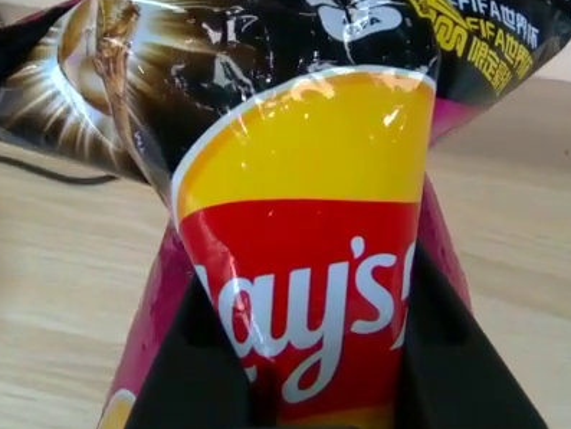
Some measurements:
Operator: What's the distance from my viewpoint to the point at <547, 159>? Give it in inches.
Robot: 17.6
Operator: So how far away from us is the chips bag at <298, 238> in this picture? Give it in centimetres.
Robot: 7.1
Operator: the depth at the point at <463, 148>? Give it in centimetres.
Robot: 45.0
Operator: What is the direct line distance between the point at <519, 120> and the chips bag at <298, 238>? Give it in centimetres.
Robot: 48.4
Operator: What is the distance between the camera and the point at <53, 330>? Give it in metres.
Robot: 0.306
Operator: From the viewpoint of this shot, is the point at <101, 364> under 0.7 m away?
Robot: yes
